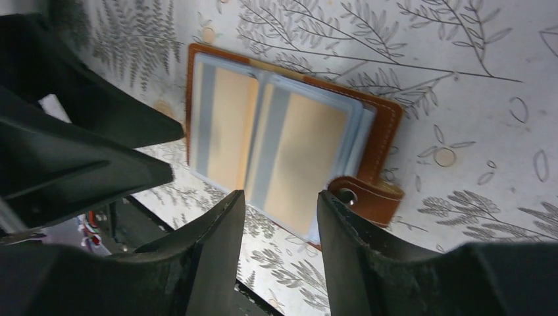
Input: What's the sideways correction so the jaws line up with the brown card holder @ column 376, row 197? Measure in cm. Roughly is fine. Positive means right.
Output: 5
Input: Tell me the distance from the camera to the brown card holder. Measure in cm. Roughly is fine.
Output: 14
